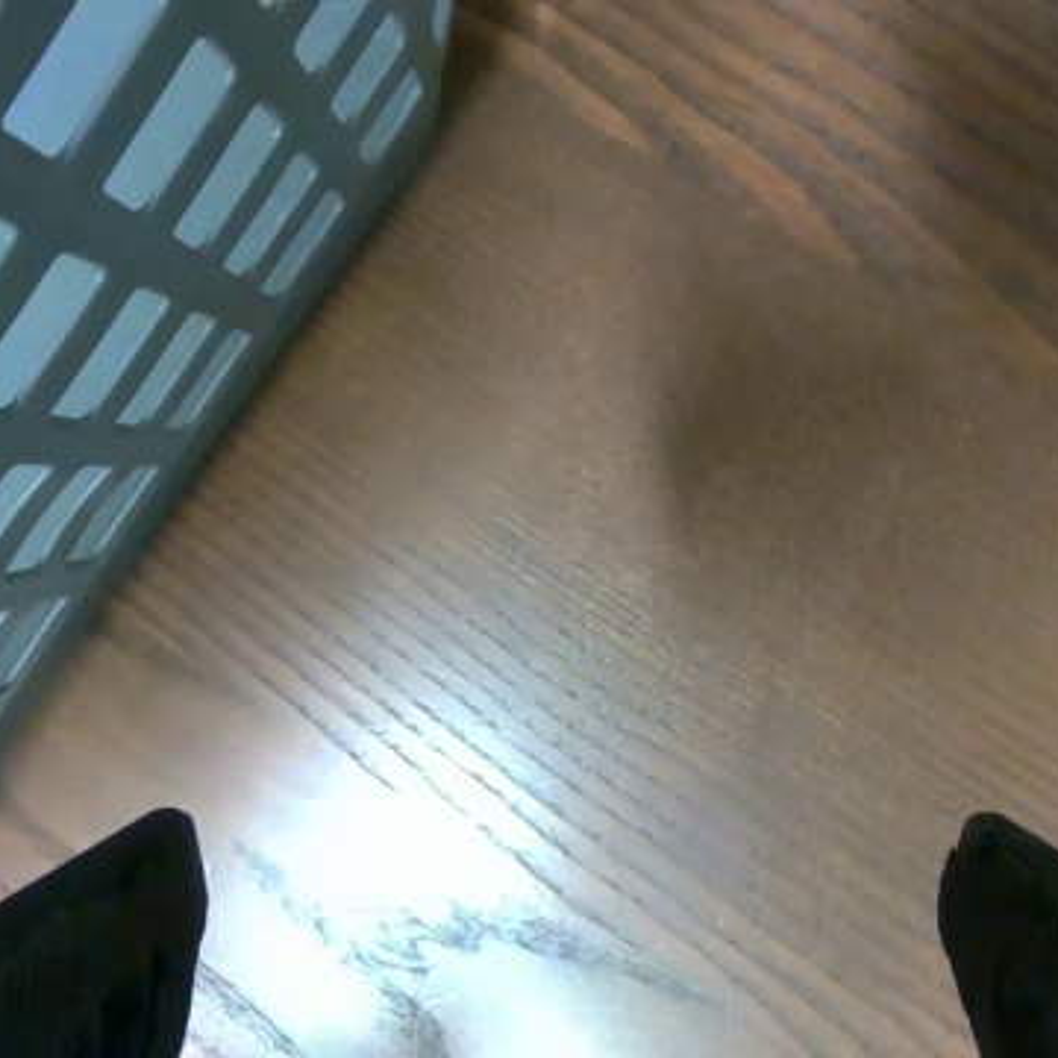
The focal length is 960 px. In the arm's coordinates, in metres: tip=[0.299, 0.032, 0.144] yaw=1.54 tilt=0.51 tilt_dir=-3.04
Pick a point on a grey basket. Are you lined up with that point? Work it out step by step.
Grey basket: pixel (1, 210)
Going straight down, the gripper lands at: (600, 686)
Offset right in the image ~ -0.072 m
Offset up in the image ~ 0.074 m
Image right, in the arm's axes = (cos(yaw), sin(yaw)) = (cos(1.54), sin(1.54)) = (0.031, 1.000)
Image up, in the arm's axes = (-sin(yaw), cos(yaw)) = (-1.000, 0.031)
Move = offset right * image right + offset up * image up = -0.072 * (0.031, 1.000) + 0.074 * (-1.000, 0.031) = (-0.076, -0.070) m
Goal = tip + move = (0.299, 0.032) + (-0.076, -0.070) = (0.223, -0.038) m
Length of the move = sqrt((-0.076)**2 + (-0.070)**2) = 0.103 m
Lined up (within 0.02 m)? 0.103 >= 0.02, so no
